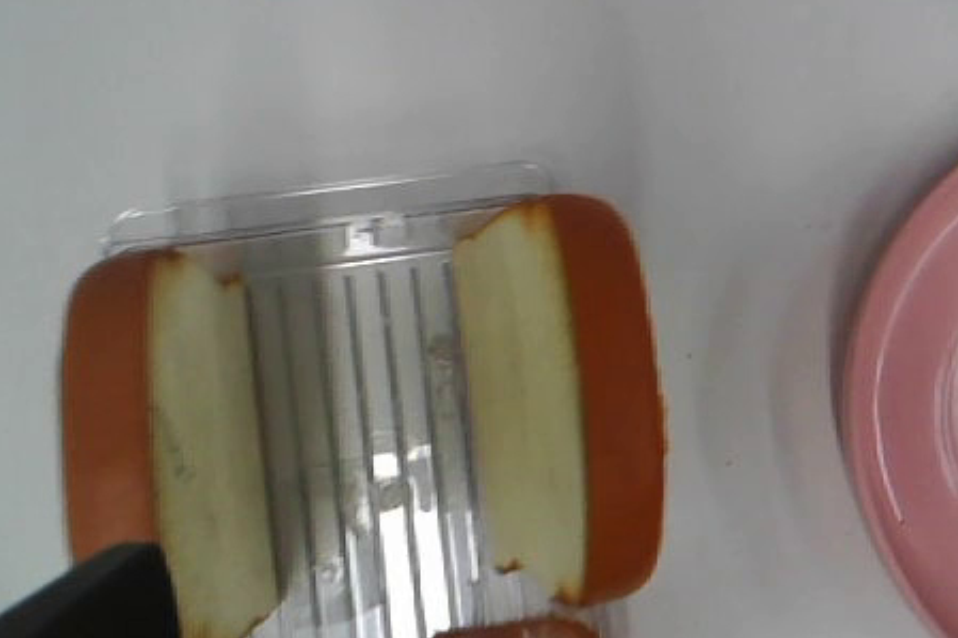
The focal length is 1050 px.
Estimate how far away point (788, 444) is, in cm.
37.0
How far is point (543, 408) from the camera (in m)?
0.258
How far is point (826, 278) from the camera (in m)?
0.375
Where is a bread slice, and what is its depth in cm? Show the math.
Position in the image: (566, 404)
Edge pixels: (540, 201), (590, 603)
Apparent size = √((590 − 540)² + (603 − 201)²) = 405 px
True size ≈ 9.4 cm
Depth = focal length × true size / apparent size = 1050 × 9.4 / 405 = 24.4 cm
